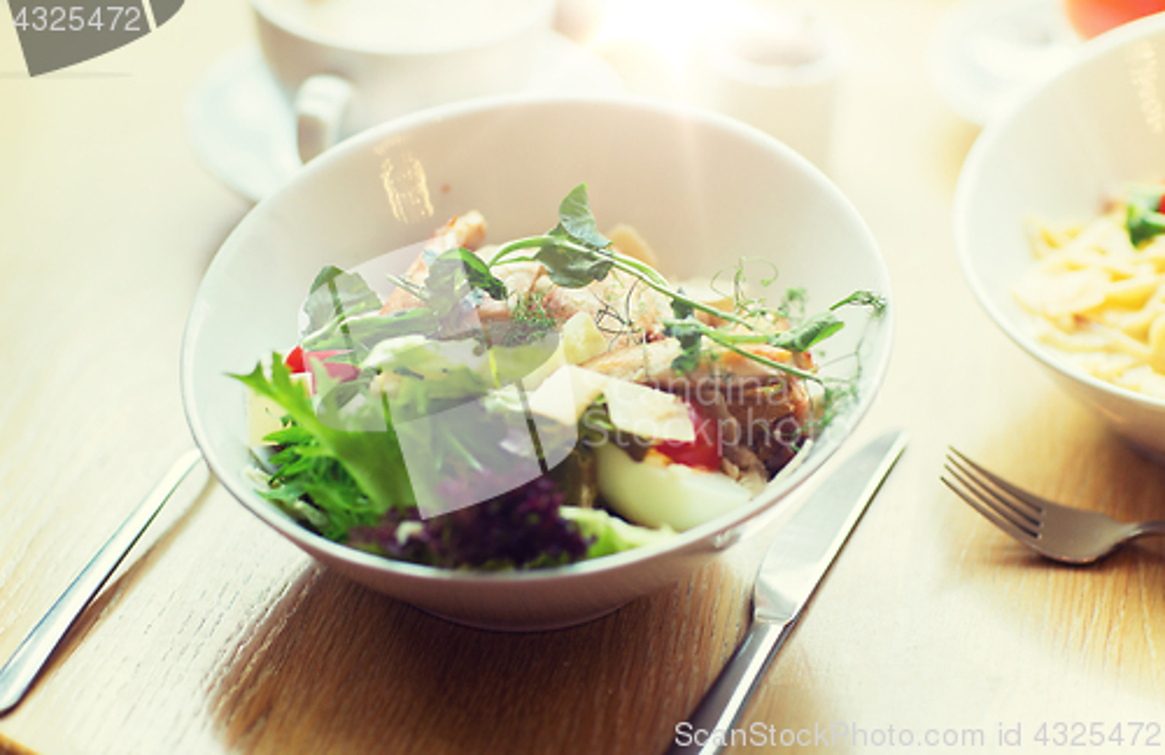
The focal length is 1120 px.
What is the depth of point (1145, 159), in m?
0.454
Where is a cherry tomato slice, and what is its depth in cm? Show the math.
Position in the image: (332, 367)
Edges: (287, 357), (359, 371)
Span in the image = sqrt((359 - 287)**2 + (371 - 357)**2) = 73 px
True span ~ 2.2 cm
Distance = focal length * true span / span in the image = 1120 * 2.2 / 73 = 33.8 cm
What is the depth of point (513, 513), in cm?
25.6
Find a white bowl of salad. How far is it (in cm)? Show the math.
Position in the image: (532, 350)
Edges: (189, 406), (888, 294)
Span in the image = sqrt((888 - 189)**2 + (406 - 294)**2) = 708 px
True span ~ 19.8 cm
Distance = focal length * true span / span in the image = 1120 * 19.8 / 708 = 31.3 cm
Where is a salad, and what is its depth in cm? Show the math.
Position in the image: (537, 399)
Edges: (252, 427), (853, 380)
Span in the image = sqrt((853 - 252)**2 + (427 - 380)**2) = 603 px
True span ~ 15.8 cm
Distance = focal length * true span / span in the image = 1120 * 15.8 / 603 = 29.3 cm
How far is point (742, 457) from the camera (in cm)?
30.4
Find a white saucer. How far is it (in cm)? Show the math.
Position in the image: (266, 120)
Edges: (187, 133), (611, 68)
Span in the image = sqrt((611 - 187)**2 + (133 - 68)**2) = 429 px
True span ~ 18.6 cm
Distance = focal length * true span / span in the image = 1120 * 18.6 / 429 = 48.6 cm
